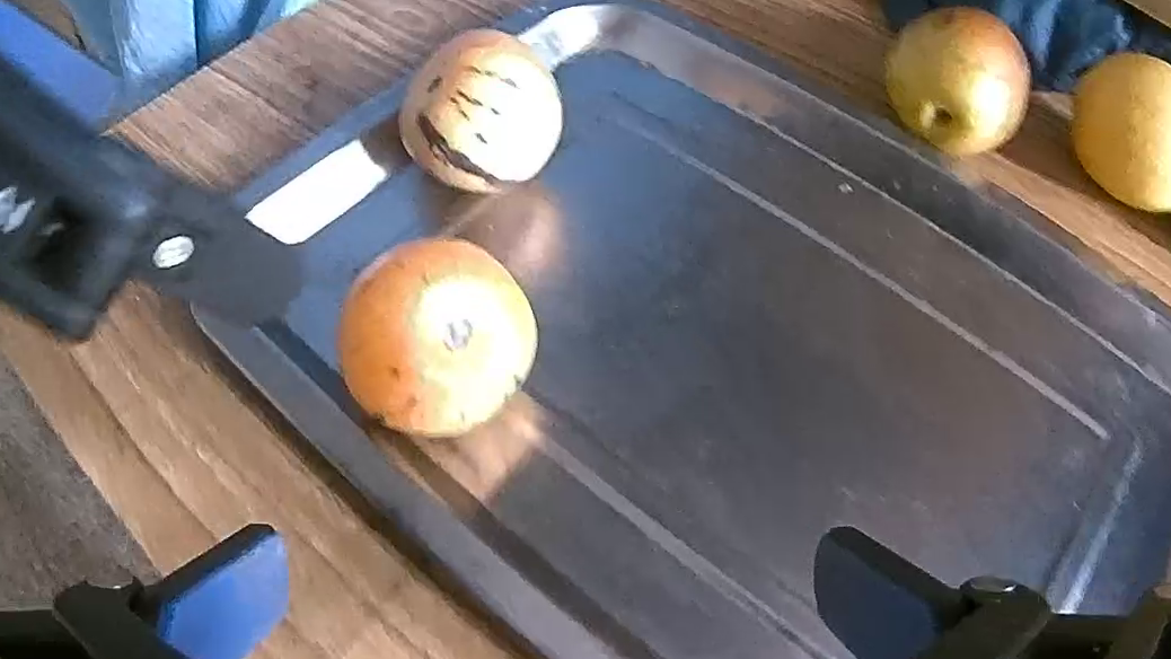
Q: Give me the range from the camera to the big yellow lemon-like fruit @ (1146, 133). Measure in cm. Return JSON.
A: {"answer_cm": 23.8}
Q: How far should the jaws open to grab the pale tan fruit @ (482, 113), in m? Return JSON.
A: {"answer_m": 0.047}
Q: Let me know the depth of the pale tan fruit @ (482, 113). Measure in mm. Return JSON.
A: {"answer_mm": 232}
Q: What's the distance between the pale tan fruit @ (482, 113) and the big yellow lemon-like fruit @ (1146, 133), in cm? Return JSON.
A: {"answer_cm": 23.1}
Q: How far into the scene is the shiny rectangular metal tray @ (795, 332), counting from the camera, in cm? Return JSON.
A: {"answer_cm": 23.9}
